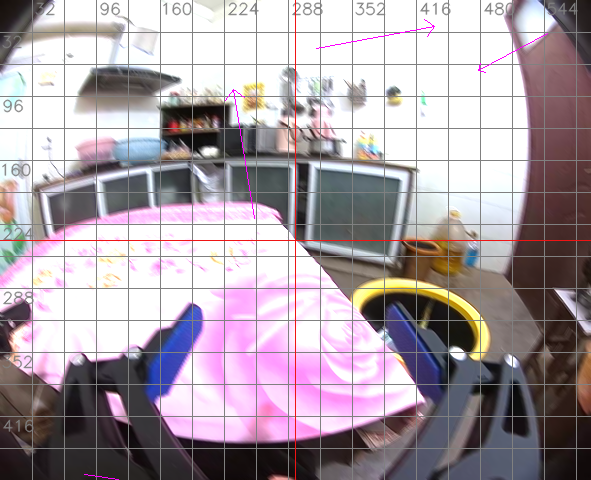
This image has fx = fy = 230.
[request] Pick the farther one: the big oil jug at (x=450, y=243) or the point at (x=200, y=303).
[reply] The big oil jug at (x=450, y=243)
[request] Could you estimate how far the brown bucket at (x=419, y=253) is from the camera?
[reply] 1.28 meters
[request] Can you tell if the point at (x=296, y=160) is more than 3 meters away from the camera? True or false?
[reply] False
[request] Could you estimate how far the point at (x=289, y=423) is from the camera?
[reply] 0.15 meters
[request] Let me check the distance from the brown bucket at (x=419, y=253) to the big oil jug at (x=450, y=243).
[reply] 0.45 meters
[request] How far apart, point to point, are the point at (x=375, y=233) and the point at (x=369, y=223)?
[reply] 0.07 meters
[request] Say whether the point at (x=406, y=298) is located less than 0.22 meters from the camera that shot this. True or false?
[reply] False
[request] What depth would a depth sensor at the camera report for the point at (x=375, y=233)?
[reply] 1.36 meters
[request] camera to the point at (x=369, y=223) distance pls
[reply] 1.36 meters
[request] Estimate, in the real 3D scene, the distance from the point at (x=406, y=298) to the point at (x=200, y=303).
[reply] 0.41 meters
